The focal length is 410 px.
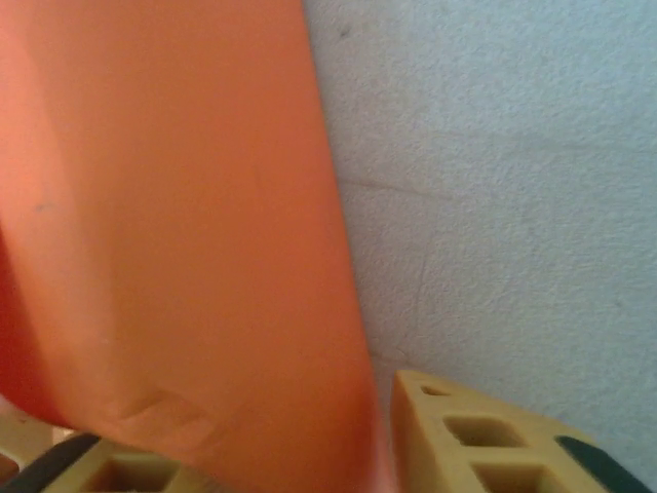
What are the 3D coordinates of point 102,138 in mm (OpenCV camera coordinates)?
(-33, -15, 59)

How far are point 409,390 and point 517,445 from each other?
22mm

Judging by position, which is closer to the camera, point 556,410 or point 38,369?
point 38,369

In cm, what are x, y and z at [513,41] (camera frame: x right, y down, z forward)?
(3.6, -3.9, 7.8)

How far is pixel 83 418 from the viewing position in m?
0.060

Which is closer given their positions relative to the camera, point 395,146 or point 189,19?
point 189,19

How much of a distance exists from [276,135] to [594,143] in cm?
6.0

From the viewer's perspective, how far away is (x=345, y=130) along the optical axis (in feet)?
0.323

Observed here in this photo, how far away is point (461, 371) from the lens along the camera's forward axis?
0.095 m

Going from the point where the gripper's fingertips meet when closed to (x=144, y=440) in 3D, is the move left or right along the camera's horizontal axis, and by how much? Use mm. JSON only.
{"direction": "left", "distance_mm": 29}

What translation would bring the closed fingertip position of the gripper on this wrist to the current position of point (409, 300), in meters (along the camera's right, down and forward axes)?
(0.020, -0.020, 0.005)

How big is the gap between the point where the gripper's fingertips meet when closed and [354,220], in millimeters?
41

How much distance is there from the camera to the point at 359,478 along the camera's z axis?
0.083m

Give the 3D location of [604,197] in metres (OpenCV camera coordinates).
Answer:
(0.052, -0.009, 0.075)

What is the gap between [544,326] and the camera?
0.085 m

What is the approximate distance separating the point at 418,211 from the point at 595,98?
0.039 m

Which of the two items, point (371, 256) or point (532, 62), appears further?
point (371, 256)

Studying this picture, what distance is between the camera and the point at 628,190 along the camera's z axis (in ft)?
0.240

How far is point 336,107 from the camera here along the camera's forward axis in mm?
98

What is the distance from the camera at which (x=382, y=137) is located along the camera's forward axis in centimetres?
9.4

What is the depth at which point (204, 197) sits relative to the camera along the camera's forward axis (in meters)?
0.068

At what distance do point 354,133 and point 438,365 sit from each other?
0.060 meters

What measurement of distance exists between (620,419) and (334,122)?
0.291 feet
